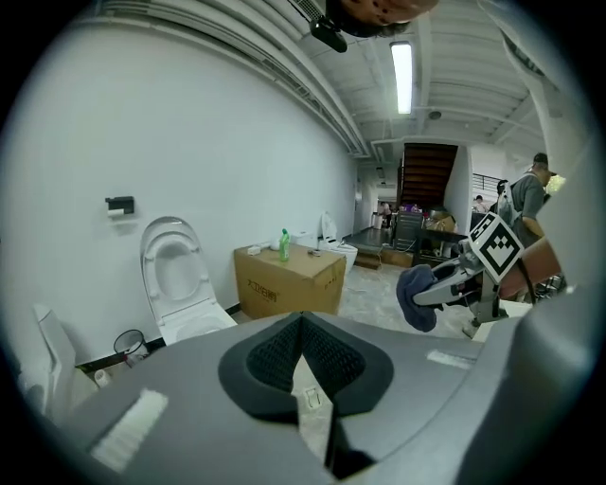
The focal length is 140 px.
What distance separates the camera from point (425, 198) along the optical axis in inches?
130.75

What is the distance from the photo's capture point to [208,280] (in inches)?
29.64

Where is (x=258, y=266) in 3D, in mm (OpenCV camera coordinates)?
(-306, 171, 975)

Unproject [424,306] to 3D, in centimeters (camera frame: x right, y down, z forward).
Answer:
(19.7, 10.4, 17.8)

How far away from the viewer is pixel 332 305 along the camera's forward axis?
105.7 centimetres

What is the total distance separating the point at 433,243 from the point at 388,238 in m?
1.487

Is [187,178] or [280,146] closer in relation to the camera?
[187,178]

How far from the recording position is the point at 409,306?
20.3 centimetres

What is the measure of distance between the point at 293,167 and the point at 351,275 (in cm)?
184.3

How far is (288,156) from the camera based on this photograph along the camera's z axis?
59.82 inches

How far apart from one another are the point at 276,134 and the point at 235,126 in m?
0.494

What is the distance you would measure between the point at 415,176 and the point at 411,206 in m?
1.254

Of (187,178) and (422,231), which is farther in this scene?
(422,231)

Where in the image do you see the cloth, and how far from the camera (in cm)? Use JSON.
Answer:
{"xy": [407, 285], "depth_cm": 20.4}

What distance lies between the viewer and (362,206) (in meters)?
4.407

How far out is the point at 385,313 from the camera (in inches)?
51.32

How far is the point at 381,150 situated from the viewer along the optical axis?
108.15 inches

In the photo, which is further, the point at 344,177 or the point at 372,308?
the point at 344,177
